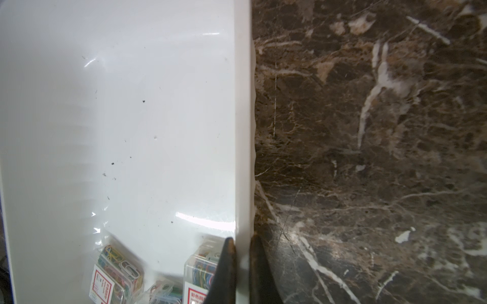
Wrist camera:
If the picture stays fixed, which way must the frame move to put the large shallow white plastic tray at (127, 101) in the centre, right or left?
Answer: Left.
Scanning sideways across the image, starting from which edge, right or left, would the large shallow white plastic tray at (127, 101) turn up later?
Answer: Right.
